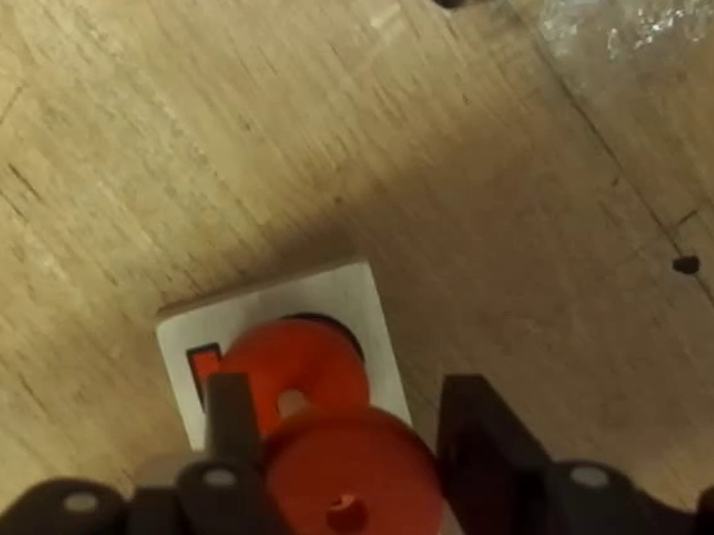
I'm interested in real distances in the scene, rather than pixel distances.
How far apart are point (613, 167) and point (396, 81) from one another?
0.057m

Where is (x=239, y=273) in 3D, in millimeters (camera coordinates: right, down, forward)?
(-29, 2, 233)

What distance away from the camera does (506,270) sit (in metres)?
0.244

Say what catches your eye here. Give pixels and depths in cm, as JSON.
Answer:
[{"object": "red disc", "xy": [368, 475], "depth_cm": 15.9}]

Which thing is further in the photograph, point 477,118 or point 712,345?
point 712,345

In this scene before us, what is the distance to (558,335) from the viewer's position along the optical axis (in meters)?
0.249

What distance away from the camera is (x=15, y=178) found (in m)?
0.218

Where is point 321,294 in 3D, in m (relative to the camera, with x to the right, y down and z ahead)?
(-0.009, 0.007, 0.232)

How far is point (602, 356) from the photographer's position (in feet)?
0.828

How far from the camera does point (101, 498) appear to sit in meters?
0.114

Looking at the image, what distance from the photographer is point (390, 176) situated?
235 mm

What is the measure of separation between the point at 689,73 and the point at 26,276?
0.167 meters

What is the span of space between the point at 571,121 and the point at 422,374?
7.1 cm

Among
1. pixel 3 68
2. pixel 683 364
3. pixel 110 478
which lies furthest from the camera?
pixel 683 364

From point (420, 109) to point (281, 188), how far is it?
3.8 centimetres

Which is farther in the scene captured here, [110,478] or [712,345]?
[712,345]

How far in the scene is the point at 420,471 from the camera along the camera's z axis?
0.531ft

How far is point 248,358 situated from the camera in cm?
21.9
